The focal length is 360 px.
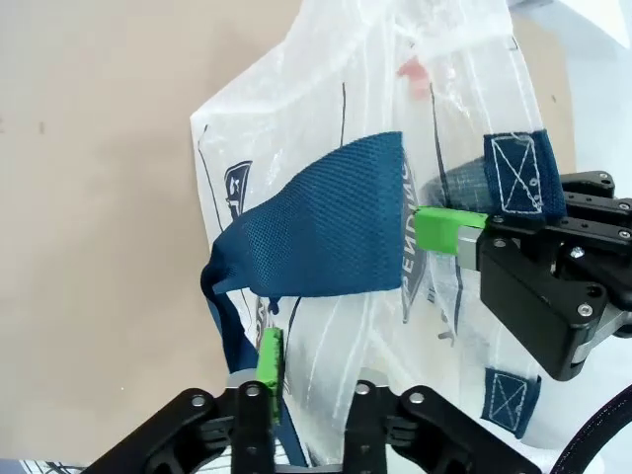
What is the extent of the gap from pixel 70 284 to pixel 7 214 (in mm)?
106

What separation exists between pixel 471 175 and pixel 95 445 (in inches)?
19.19

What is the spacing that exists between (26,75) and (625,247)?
476mm

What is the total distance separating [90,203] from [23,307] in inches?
5.68

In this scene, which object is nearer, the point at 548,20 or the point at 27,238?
the point at 27,238

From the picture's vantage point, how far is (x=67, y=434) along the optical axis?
0.322 meters

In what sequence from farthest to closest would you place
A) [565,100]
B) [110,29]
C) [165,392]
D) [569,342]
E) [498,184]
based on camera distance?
1. [565,100]
2. [165,392]
3. [110,29]
4. [498,184]
5. [569,342]

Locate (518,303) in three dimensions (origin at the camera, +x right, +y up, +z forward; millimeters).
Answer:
(67, -20, 104)

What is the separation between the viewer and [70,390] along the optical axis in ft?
1.049

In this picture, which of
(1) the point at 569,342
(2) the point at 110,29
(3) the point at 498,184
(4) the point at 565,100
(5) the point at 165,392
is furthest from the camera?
(4) the point at 565,100

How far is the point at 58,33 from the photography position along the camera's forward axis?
25.8 cm

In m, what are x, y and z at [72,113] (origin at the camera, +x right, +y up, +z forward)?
(-0.243, 0.129, 0.284)

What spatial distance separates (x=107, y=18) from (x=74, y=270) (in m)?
0.266

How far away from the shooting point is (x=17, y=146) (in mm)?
266

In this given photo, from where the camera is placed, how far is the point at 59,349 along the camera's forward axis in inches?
12.24

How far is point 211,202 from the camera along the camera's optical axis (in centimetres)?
32.4

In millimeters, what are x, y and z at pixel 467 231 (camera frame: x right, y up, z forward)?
(59, 4, 131)

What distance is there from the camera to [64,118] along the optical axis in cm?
28.1

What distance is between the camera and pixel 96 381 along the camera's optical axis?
13.01 inches

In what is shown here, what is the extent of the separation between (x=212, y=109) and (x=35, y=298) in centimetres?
27.4

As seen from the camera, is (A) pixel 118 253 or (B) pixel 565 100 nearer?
(A) pixel 118 253

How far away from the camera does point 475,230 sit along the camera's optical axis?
129 millimetres

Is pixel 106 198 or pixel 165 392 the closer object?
pixel 106 198
